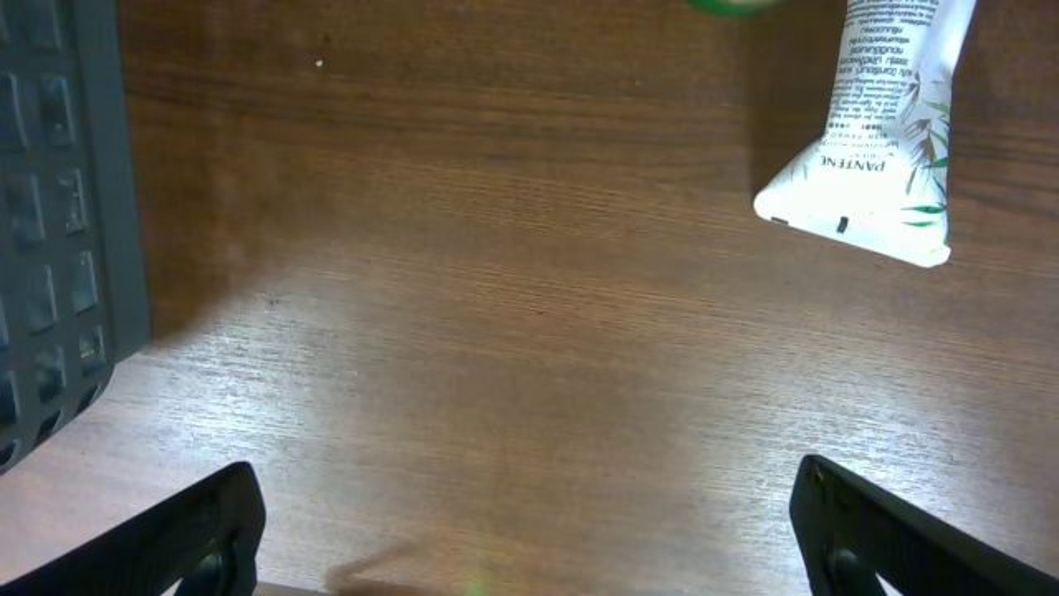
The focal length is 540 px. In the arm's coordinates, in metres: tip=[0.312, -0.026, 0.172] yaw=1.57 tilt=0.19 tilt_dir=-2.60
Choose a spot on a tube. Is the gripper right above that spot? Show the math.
Tube: at (857, 191)
Going straight down, the gripper lands at: (565, 260)
Offset right in the picture ≈ 0.113 m
Offset up in the picture ≈ 0.041 m
Picture right, in the arm's axes = (cos(yaw), sin(yaw)) = (cos(1.57), sin(1.57)) = (0.001, 1.000)
Picture up, in the arm's axes = (-sin(yaw), cos(yaw)) = (-1.000, 0.001)
Move = offset right * picture right + offset up * picture up = 0.113 * (0.001, 1.000) + 0.041 * (-1.000, 0.001) = (-0.041, 0.113) m
Goal = tip + move = (0.312, -0.026) + (-0.041, 0.113) = (0.271, 0.087) m
Length of the move = sqrt((-0.041)^2 + 0.113^2) = 0.120 m
Lined up (within 0.02 m)? 0.120 >= 0.02, so no
